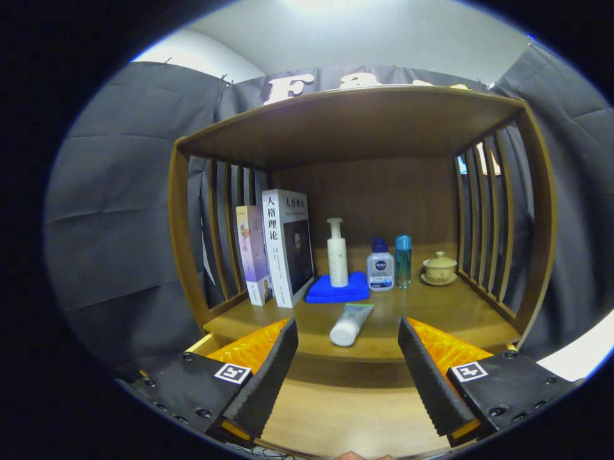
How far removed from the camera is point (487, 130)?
0.708 feet

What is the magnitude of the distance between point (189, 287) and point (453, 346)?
1.203 feet

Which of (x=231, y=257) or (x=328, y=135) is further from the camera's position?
(x=231, y=257)

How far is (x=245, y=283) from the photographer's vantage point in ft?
1.453

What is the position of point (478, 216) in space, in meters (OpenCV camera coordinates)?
(0.342, -0.036, 0.321)

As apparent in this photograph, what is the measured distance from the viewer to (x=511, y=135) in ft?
1.723

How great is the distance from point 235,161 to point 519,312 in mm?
618

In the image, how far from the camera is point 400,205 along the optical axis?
19.06 inches

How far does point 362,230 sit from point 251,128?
0.380 metres

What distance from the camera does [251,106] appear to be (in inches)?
38.12

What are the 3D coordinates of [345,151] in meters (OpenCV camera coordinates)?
(0.078, -0.202, 0.430)

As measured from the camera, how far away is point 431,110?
206 mm

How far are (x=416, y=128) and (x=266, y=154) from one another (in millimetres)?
306

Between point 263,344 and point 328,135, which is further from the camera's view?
point 328,135

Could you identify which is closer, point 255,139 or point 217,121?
point 255,139

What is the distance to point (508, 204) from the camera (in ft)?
0.657

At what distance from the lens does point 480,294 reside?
28.4 cm

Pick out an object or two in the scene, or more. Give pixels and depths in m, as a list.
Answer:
- wooden cabinet [358, 128]: 0.301 m
- saucer [438, 283]: 0.373 m
- blue cloth [338, 290]: 0.398 m
- dark blue cap [379, 245]: 0.407 m
